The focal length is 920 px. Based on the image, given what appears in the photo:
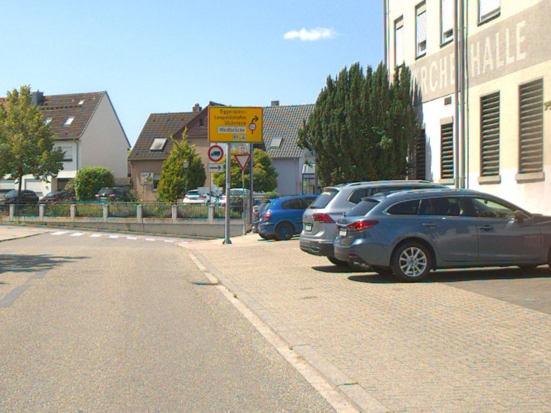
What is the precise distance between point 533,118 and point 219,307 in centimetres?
1178

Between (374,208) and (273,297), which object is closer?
(273,297)

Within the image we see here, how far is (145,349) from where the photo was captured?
9234 mm

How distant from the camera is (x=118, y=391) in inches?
282

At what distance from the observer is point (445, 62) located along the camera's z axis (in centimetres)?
2755

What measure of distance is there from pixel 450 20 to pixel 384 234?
43.5ft

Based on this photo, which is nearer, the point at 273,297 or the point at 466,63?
the point at 273,297

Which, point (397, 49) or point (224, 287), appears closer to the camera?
point (224, 287)

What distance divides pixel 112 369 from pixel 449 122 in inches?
804

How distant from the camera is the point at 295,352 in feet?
30.1

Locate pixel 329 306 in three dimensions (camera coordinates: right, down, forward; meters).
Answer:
(0.72, 1.30, 12.62)

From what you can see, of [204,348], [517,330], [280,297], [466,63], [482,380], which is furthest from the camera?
[466,63]

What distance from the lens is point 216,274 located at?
18321 mm

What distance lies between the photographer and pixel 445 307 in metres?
12.4

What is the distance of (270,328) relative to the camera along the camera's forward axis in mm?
11035

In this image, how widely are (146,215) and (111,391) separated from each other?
55.6m

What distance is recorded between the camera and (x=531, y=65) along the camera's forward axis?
21867 mm

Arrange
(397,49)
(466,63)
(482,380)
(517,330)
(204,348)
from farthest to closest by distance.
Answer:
(397,49) > (466,63) > (517,330) > (204,348) > (482,380)

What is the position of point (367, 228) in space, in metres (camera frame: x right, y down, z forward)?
(1.55, 0.35, 15.83)

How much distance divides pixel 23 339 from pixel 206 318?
2624 millimetres

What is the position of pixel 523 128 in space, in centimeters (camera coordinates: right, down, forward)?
(587, -178, 2246)

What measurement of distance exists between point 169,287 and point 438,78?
15031mm

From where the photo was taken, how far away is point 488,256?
52.4 ft
